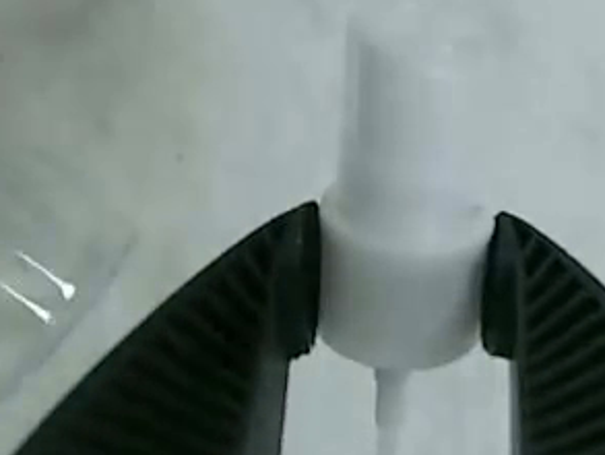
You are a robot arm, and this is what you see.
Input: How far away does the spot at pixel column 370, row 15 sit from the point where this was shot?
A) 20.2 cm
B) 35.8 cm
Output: A)
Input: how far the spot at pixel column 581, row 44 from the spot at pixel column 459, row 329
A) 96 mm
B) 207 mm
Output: A)
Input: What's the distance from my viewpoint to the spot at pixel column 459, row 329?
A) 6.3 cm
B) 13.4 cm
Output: B)
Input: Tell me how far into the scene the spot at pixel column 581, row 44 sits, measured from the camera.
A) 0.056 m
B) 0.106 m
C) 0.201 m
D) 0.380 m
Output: C)
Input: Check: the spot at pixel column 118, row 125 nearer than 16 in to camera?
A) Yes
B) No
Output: A)
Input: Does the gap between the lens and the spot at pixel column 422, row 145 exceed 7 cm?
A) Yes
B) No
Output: A)
